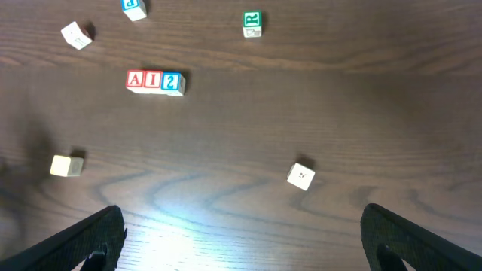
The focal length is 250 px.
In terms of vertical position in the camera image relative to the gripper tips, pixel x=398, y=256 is further down.
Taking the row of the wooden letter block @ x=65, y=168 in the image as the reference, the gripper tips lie below it.
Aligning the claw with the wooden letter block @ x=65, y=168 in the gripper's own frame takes 27.8 cm left and 13.9 cm down.
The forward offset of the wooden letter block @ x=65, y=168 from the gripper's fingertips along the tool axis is 25.6 cm.
